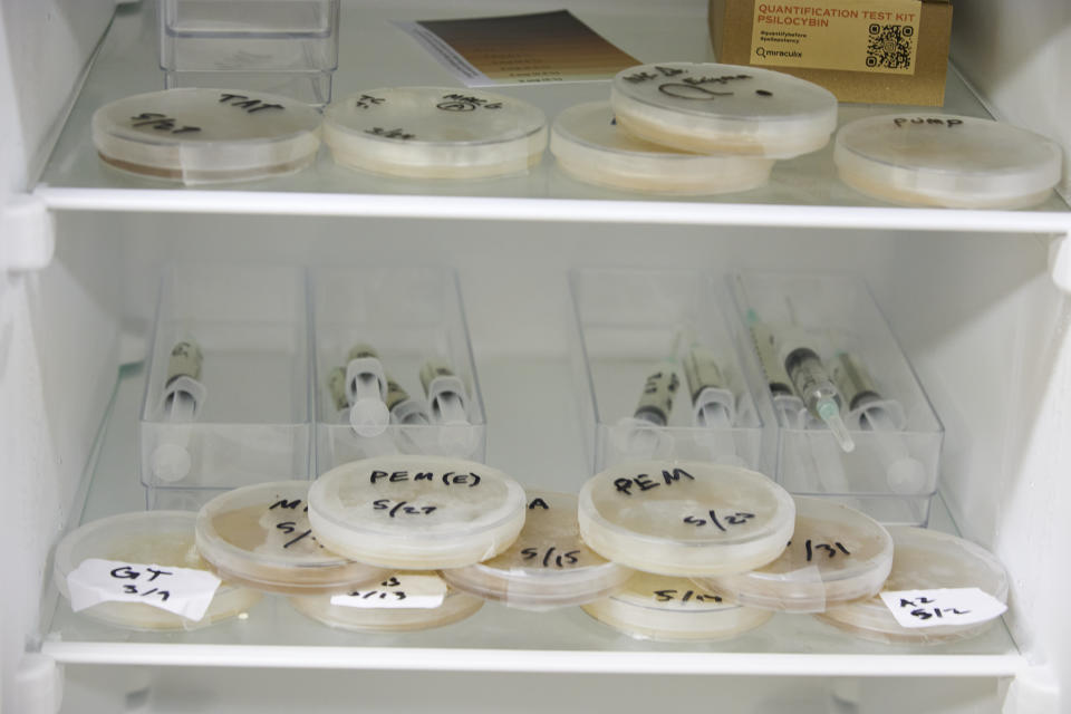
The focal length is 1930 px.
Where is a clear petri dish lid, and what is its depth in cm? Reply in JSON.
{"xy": [206, 135], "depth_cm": 79.6}
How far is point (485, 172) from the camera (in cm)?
80.3
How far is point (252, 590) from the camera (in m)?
0.851
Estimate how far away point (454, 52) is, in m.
0.934
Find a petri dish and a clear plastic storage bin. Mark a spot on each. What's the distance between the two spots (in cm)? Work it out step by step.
Petri dish: at (724, 109), depth: about 80.5 cm
Clear plastic storage bin: at (858, 389), depth: about 97.8 cm
Difference in the image plane: about 14.6 cm
Depth difference = 97.8 - 80.5 = 17.3 cm
Total distance = sqrt(difference in the image plane^2 + depth difference^2) = sqrt(14.6^2 + 17.3^2) = 22.6 cm
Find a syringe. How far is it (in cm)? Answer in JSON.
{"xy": [180, 409], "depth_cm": 93.1}
